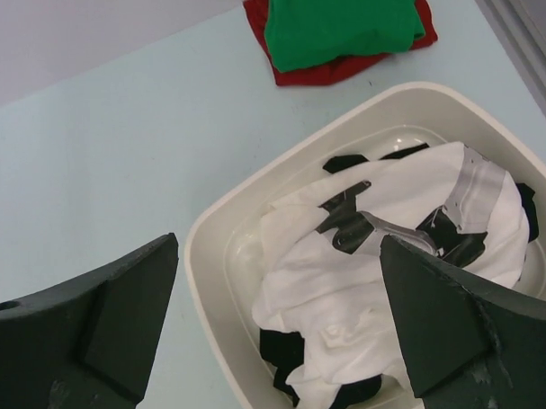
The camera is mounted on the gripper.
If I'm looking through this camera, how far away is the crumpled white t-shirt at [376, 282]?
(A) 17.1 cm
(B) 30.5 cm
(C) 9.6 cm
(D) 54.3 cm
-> (B) 30.5 cm
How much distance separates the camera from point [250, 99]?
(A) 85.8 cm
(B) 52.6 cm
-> (B) 52.6 cm
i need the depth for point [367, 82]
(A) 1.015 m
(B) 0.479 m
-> (B) 0.479 m
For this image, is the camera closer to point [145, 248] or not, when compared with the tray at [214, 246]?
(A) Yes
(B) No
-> (A) Yes
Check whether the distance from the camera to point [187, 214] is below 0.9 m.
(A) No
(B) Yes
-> (B) Yes
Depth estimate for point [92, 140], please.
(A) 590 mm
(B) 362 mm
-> (A) 590 mm
